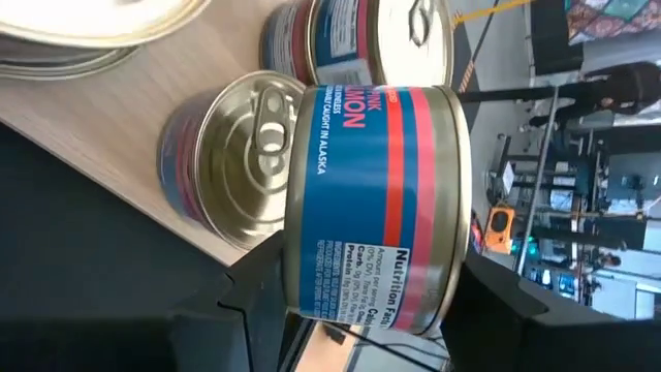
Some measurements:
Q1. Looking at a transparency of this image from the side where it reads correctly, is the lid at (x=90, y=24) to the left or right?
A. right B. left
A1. B

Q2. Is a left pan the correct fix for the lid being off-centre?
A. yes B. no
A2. A

